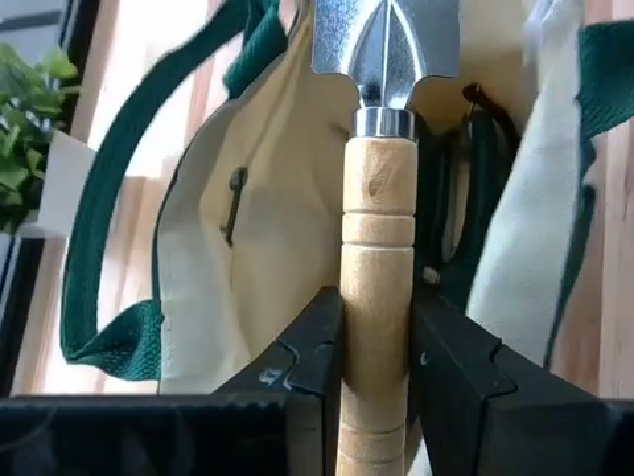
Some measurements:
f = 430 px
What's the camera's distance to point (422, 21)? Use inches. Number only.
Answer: 3.7
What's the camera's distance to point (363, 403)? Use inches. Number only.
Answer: 3.8
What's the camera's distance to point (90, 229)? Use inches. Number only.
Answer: 5.7
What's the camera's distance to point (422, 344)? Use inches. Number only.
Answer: 3.2
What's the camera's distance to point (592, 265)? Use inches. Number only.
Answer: 8.6
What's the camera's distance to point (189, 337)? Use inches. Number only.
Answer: 5.1
